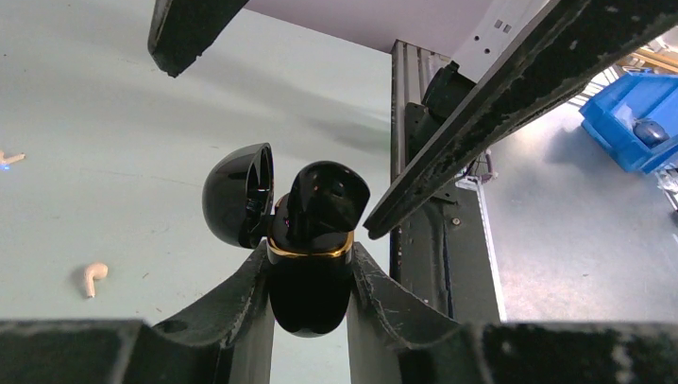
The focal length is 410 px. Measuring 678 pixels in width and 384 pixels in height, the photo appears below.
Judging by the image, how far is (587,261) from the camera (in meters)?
0.562

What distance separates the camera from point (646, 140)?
0.812 meters

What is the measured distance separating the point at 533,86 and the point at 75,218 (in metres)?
0.429

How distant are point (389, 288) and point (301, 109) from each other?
20.63 inches

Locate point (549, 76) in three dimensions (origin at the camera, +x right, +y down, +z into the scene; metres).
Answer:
(0.037, -0.020, 0.074)

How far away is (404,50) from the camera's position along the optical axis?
0.811 meters

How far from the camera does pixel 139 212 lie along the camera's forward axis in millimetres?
410

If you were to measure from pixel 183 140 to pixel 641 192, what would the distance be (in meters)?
0.745

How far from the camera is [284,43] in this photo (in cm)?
70.1

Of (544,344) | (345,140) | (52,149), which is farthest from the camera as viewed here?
(345,140)

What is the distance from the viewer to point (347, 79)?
2.247 feet

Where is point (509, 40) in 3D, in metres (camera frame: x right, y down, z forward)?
(0.178, -0.159, 0.435)

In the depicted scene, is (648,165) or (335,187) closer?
(335,187)

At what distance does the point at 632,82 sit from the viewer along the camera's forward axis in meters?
0.762

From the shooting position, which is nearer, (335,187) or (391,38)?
(335,187)

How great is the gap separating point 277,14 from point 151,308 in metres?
0.637

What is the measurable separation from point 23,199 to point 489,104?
45.5cm

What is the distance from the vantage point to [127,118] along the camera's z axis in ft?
1.594

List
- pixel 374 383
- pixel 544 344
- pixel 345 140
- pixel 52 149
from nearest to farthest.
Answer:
1. pixel 544 344
2. pixel 374 383
3. pixel 52 149
4. pixel 345 140

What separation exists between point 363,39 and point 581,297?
592mm

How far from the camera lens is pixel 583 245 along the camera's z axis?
58.0 cm

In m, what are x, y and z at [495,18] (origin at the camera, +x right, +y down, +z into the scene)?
(0.165, -0.184, 0.440)

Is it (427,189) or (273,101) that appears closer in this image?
(427,189)
